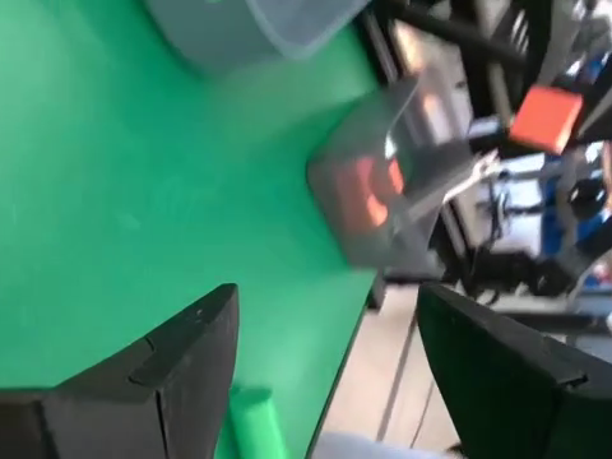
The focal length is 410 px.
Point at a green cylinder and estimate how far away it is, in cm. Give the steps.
Position in the image: (255, 421)
Edge pixels: (235, 431), (278, 420)
Size in pixels = sqrt((278 - 235)^2 + (431 - 420)^2) = 44 px
True size: about 2.7 cm
Depth = focal length * true size / size in pixels = 410 * 2.7 / 44 = 25.2 cm
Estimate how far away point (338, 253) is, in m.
0.385
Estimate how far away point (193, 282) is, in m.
0.256
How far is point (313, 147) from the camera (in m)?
0.370
